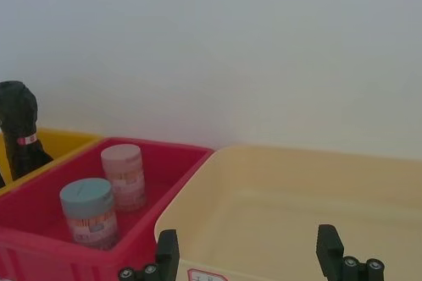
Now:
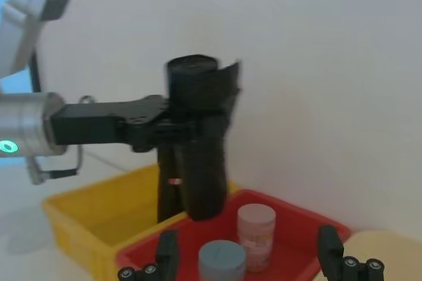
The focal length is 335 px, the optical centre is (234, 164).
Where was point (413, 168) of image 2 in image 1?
[252, 79]
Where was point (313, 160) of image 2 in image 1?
[167, 92]
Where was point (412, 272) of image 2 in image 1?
[270, 172]
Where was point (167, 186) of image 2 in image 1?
[17, 146]
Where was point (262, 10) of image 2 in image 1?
out of view
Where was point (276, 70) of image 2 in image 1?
[110, 5]
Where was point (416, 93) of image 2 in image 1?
[241, 8]
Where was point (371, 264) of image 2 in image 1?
on the gripper
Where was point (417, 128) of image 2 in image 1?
[248, 41]
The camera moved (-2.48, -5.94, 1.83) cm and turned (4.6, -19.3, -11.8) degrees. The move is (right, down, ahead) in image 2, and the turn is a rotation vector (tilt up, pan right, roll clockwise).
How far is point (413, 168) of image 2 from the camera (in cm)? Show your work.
Match in image 1: (252, 79)
Lens distortion: small
Without the rotation = (252, 79) rotated by (-4.6, 19.3, 11.8) degrees = (386, 119)
Shift in y = 119 - 168 = -49 px
Pixels from centre = 119 - 164 = -45 px
Depth = (focal length · move down - pixels from centre · move ahead) / shift = (335 · (-5.94) - (-45) · 1.83) / (-49) = (-1989.9 - (-82.35)) / (-49) = -1907.55 / (-49) = 38.9 cm
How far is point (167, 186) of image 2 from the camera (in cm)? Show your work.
Match in image 1: (17, 146)
Lens distortion: small
Without the rotation = (17, 146) rotated by (-4.6, 19.3, 11.8) degrees = (157, 146)
Shift in y = 146 - 186 = -40 px
Pixels from centre = 146 - 164 = -18 px
Depth = (focal length · move down - pixels from centre · move ahead) / shift = (335 · (-5.94) - (-18) · 1.83) / (-40) = (-1989.9 - (-32.94)) / (-40) = -1956.96 / (-40) = 48.9 cm
